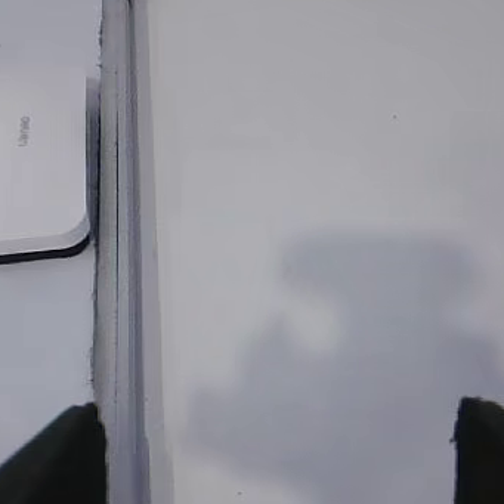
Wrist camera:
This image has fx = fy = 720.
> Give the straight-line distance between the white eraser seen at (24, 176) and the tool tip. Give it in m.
0.298 m
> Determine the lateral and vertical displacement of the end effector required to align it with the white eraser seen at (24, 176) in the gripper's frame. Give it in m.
left 0.125 m / down 0.025 m
